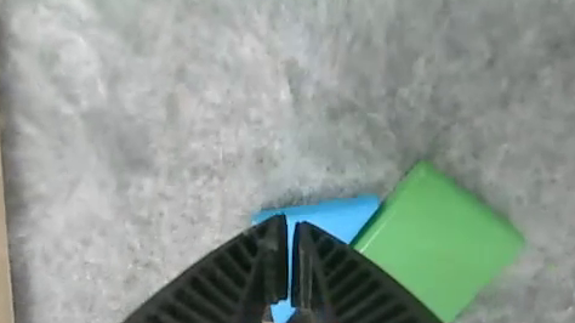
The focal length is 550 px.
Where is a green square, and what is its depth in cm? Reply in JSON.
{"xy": [433, 237], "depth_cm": 14.5}
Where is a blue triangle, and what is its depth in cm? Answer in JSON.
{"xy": [341, 219], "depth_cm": 14.7}
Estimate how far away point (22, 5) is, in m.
0.139
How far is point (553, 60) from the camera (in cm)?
14.1
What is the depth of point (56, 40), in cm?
14.1
